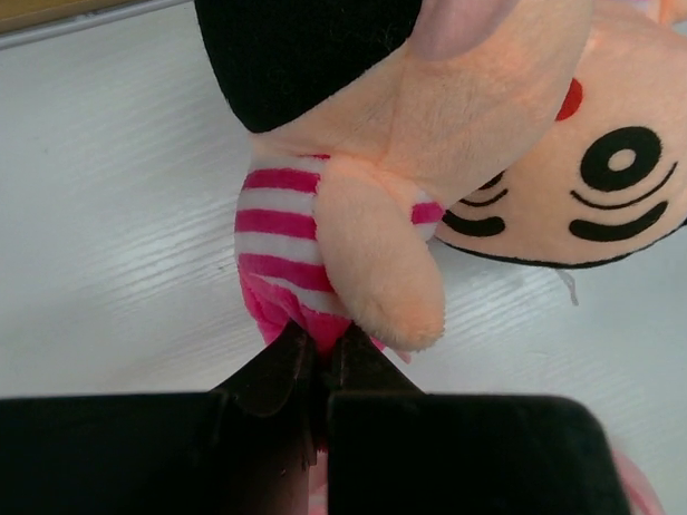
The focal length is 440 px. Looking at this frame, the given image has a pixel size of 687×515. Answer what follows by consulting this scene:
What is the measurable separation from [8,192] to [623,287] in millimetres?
323

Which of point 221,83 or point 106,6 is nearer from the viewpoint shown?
point 221,83

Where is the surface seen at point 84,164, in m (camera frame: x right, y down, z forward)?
(-0.126, -0.045, 0.212)

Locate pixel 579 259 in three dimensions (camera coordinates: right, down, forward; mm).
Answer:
(88, 1, 161)

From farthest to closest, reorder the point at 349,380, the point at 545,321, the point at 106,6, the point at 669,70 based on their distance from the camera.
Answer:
the point at 545,321
the point at 106,6
the point at 669,70
the point at 349,380

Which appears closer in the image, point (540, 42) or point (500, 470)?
point (500, 470)

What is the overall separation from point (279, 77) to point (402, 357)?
169 millimetres

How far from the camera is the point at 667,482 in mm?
251

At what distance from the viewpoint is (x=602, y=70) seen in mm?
132

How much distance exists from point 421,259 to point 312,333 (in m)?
0.03

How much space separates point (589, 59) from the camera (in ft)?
0.43

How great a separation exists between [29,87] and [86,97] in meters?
0.03

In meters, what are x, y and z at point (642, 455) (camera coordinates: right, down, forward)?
(0.175, 0.116, 0.249)

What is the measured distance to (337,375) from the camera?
8.7 cm

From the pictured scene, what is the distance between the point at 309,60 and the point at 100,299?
18.0cm

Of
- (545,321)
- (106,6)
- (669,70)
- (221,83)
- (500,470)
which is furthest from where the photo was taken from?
(545,321)

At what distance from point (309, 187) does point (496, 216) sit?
0.09 m

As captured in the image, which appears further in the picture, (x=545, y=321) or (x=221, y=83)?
(x=545, y=321)

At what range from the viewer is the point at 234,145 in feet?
0.71

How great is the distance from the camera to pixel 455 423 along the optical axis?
0.03 meters

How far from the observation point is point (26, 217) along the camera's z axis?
21.2cm

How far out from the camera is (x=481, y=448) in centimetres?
3.1

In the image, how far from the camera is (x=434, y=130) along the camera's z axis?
100 millimetres
